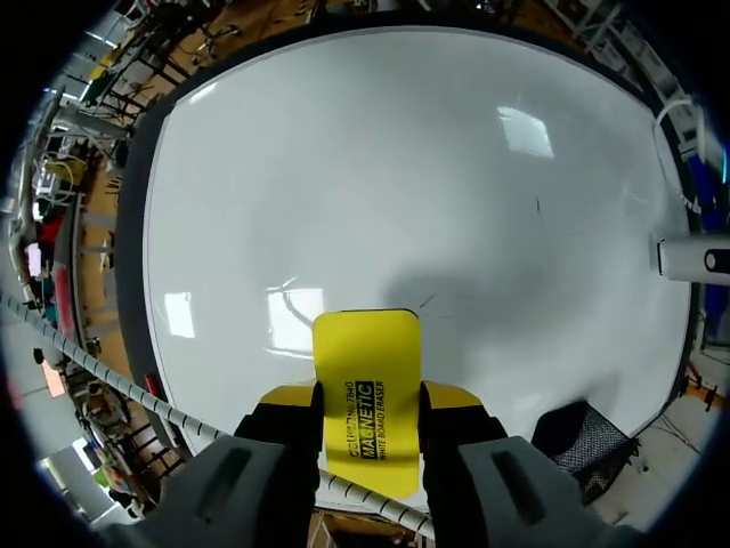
- Find the distance between point x=451, y=375 and the camera.
Options: 0.044 m | 0.175 m | 0.088 m
- 0.175 m
- Quick one: depth of point x=570, y=217?
Options: 0.089 m | 0.154 m
- 0.154 m
- Which is at a greater distance from the camera, point x=314, y=395 or point x=398, y=155?
Options: point x=398, y=155 | point x=314, y=395
- point x=398, y=155
- Which is closer: point x=355, y=417, point x=358, y=295?
Options: point x=358, y=295 | point x=355, y=417
- point x=355, y=417
- what is distance between point x=355, y=417 and point x=451, y=375
Options: 0.111 m | 0.072 m
- 0.111 m
- Please give distance of point x=398, y=155 from point x=570, y=217.
Options: 0.348 m | 0.163 m
- 0.163 m
- Report the point-to-point distance between point x=358, y=295 and point x=314, y=395.
Options: 0.413 m | 0.834 m | 0.102 m | 0.205 m
- 0.102 m
- distance camera point x=240, y=400
Options: 0.372 m | 0.110 m | 0.202 m
- 0.202 m
